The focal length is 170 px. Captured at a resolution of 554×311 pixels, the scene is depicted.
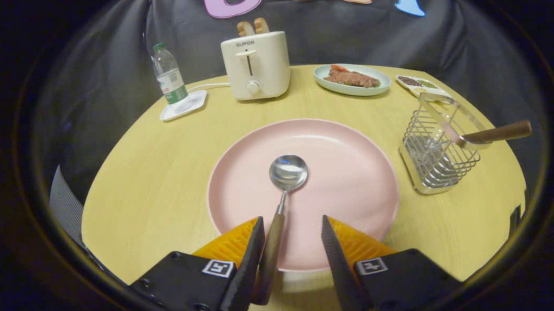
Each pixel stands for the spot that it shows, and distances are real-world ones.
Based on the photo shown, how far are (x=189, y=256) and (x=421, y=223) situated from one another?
21.9 centimetres

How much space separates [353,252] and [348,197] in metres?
0.099

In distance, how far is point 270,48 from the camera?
0.267 m

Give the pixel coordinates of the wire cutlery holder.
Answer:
[437,153]

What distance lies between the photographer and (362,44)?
499mm

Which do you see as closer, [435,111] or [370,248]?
[370,248]

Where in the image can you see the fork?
(487,135)

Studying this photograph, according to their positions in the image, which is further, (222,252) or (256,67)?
(256,67)

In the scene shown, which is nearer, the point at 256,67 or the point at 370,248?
the point at 370,248

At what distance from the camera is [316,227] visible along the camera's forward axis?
155mm

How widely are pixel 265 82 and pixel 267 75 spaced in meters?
0.016

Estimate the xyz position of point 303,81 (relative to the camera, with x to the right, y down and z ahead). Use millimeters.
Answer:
(67, -234, 430)

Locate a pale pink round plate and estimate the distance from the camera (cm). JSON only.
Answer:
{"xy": [344, 177], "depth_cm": 19.1}

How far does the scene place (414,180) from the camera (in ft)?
0.533

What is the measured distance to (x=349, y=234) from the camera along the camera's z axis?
0.348 feet

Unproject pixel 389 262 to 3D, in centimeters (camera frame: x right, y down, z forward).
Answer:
(5.3, 6.2, 5.5)

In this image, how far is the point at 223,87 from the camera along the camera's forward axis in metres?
0.483

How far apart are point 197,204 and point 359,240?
0.190 metres

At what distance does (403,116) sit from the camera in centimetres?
26.8

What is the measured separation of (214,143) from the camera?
0.284m

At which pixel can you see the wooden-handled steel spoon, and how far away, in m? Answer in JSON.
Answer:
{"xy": [282, 202], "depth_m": 0.165}
